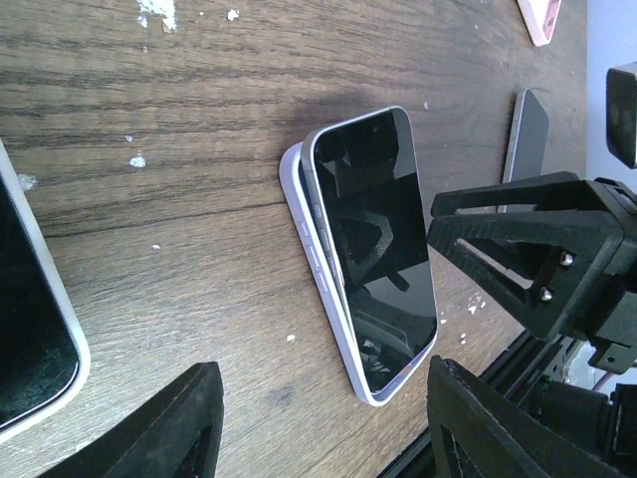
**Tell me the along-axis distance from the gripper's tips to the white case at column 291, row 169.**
9.4 centimetres

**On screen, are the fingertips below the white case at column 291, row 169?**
yes

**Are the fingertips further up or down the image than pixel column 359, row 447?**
up

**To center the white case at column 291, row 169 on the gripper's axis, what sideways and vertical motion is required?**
1.4 centimetres left; 2.9 centimetres up

